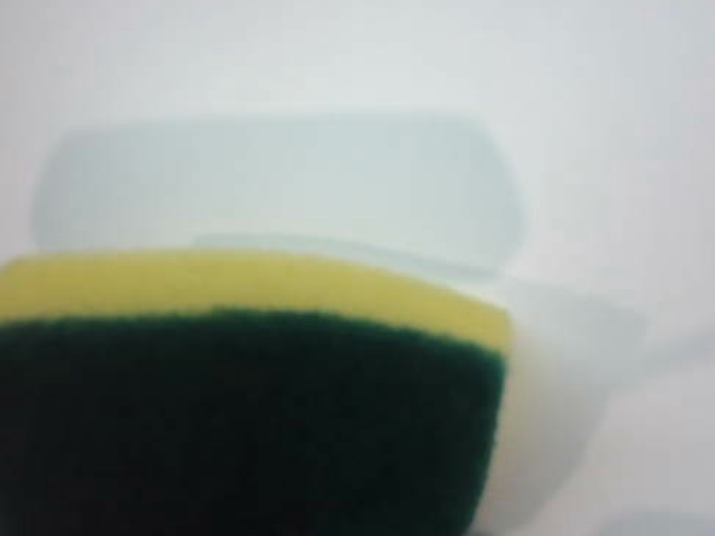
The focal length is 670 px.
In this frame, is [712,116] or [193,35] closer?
[712,116]

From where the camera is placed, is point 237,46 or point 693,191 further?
point 237,46

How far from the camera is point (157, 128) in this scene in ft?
0.38

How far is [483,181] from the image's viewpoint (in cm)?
9.7

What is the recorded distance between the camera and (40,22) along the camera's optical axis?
12.5 centimetres

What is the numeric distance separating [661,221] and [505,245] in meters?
0.02

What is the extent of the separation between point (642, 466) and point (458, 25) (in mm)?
67

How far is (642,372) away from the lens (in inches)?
3.49

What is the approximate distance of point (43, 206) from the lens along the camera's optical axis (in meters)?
0.12

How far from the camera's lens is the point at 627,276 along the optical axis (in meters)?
0.09

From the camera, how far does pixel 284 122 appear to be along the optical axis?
0.11m

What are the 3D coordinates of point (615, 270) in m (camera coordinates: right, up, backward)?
(0.035, 0.000, -0.090)

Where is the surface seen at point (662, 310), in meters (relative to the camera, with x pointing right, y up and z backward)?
(0.041, -0.006, -0.088)

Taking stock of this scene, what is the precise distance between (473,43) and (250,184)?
41 millimetres

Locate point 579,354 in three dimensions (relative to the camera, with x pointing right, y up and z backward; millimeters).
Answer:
(31, -12, -91)

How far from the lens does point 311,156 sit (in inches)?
4.16

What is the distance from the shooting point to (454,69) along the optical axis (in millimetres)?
98

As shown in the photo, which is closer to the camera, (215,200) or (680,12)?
(680,12)

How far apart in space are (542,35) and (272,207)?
0.158ft

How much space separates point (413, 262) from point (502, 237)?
0.01m

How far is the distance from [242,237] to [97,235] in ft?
0.09
